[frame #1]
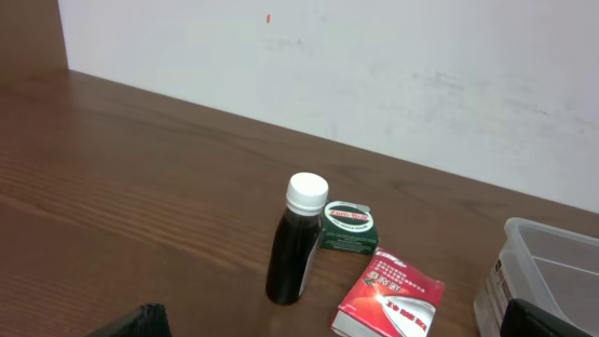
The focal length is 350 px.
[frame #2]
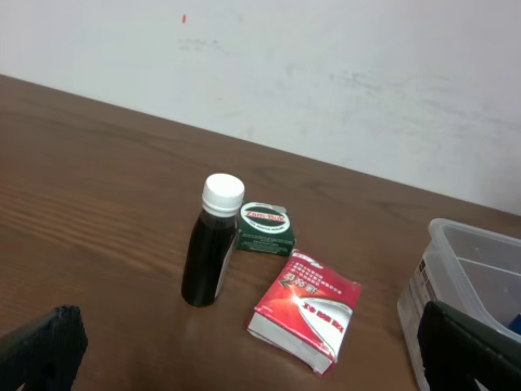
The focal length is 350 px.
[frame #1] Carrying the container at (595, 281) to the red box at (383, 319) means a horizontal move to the left in the frame.
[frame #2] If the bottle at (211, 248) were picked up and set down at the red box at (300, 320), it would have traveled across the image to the right.
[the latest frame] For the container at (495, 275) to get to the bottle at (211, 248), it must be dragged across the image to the left.
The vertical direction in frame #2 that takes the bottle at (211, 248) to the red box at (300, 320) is down.
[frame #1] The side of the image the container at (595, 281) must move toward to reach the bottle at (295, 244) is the left.
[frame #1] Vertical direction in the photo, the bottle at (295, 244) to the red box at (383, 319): down.
